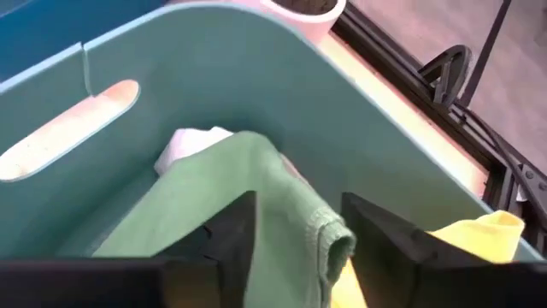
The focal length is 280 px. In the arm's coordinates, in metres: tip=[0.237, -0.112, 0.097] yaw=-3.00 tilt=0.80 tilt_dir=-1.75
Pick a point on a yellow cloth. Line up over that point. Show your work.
Yellow cloth: at (479, 235)
Spot straight below the gripper: (300, 201)
Gap right in the picture ≈ 0.080 m
Gap up in the picture ≈ -0.010 m
Picture right, in the arm's axes = (cos(yaw), sin(yaw)) = (cos(-3.00), sin(-3.00)) = (-0.990, -0.141)
Picture up, in the arm's axes = (-sin(yaw), cos(yaw)) = (0.141, -0.990)
Move = gap right * picture right + gap up * picture up = 0.080 * (-0.990, -0.141) + (-0.010) * (0.141, -0.990) = (-0.081, -0.001) m
New position = tip + move = (0.237, -0.112) + (-0.081, -0.001) = (0.156, -0.113) m
Distance to move = sqrt((-0.081)^2 + (-0.001)^2) = 0.081 m
Already lined up (within 0.02 m)? 0.081 >= 0.02, so no
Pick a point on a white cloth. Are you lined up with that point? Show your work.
White cloth: at (192, 146)
Spot straight below the gripper: (300, 201)
Gap right in the picture ≈ -0.042 m
Gap up in the picture ≈ 0.035 m
Picture right, in the arm's axes = (cos(yaw), sin(yaw)) = (cos(-3.00), sin(-3.00)) = (-0.990, -0.141)
Picture up, in the arm's axes = (-sin(yaw), cos(yaw)) = (0.141, -0.990)
Move = gap right * picture right + gap up * picture up = -0.042 * (-0.990, -0.141) + 0.035 * (0.141, -0.990) = (0.047, -0.029) m
New position = tip + move = (0.237, -0.112) + (0.047, -0.029) = (0.284, -0.141) m
Distance to move = sqrt(0.047^2 + (-0.029)^2) = 0.055 m
Lined up (within 0.02 m)? 0.055 >= 0.02, so no
